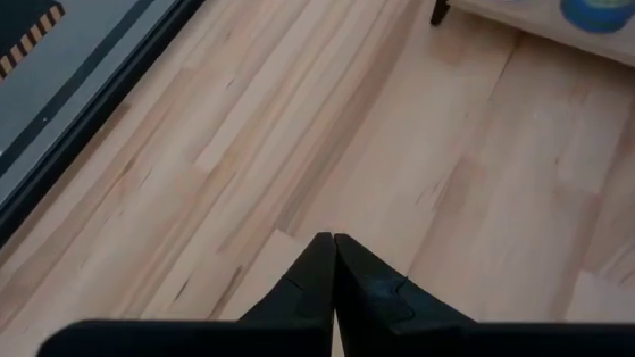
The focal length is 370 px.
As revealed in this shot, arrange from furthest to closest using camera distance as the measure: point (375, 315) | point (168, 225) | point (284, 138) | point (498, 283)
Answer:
point (284, 138)
point (168, 225)
point (498, 283)
point (375, 315)

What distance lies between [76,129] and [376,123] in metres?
0.348

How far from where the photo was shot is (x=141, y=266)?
369mm

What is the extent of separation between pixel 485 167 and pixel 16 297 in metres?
0.506

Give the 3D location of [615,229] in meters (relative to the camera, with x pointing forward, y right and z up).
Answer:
(0.360, 0.288, -0.049)

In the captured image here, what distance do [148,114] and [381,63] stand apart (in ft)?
0.943

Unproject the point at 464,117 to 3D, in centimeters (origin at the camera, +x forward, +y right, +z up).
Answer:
(41.5, 16.2, 6.7)

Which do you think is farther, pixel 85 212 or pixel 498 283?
pixel 85 212

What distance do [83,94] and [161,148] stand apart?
12.2cm

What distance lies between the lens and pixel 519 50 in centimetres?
44.5

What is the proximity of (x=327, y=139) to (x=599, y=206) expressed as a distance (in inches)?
11.07

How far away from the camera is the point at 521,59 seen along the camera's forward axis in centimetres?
44.0

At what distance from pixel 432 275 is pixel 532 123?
0.671ft

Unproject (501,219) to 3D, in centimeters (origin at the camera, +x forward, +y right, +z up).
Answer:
(37.0, 18.3, -4.2)

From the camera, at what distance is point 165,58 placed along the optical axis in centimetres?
46.9

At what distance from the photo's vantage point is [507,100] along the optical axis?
0.420m

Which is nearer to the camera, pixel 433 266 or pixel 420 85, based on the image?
pixel 433 266

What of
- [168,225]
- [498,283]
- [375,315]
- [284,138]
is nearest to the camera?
[375,315]

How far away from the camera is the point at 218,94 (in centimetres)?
44.3

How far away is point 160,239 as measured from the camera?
379mm

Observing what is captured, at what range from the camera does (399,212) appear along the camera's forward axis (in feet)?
1.241

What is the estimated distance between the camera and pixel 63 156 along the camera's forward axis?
41.1cm
